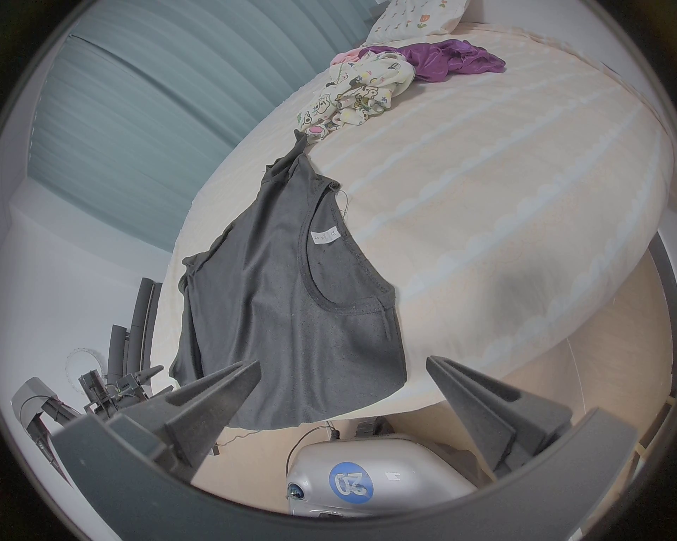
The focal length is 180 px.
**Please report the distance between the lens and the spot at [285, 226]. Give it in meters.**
Somewhere near 0.266 m.

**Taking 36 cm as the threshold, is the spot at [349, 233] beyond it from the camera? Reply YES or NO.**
NO.

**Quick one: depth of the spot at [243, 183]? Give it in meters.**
Looks like 0.489 m.

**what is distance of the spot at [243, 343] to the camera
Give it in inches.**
Maybe 8.7 in.

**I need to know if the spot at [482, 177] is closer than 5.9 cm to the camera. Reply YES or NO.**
NO.

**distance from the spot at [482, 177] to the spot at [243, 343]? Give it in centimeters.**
Roughly 34.0 cm in a straight line.

